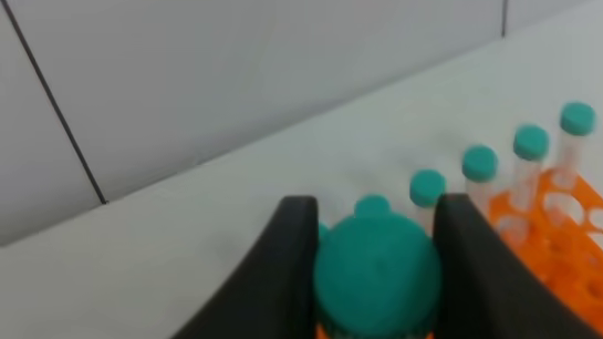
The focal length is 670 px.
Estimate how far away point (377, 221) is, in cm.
11.3
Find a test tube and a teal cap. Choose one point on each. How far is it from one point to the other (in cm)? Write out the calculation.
Test tube: pixel (480, 160), depth ≈ 38.8 cm
Teal cap: pixel (576, 115), depth ≈ 41.8 cm
Difference in the image plane ≈ 6.9 cm
Depth difference = 41.8 - 38.8 = 3.0 cm
Distance = √(difference in the image plane² + depth difference²) = √(6.9² + 3.0²) = 7.5 cm
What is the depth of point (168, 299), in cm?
46.5
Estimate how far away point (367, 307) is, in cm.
10.2
